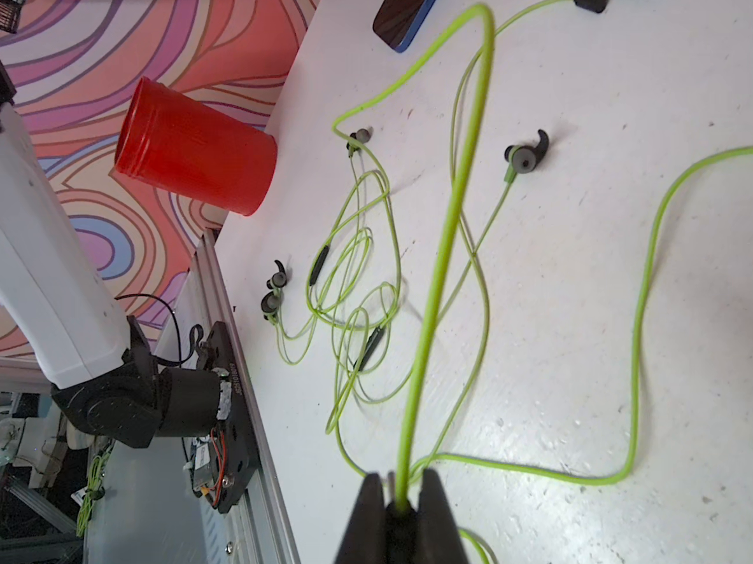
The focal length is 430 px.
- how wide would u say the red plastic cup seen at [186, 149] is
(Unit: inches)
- 3.9 inches
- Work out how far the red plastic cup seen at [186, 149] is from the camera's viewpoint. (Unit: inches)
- 18.7 inches
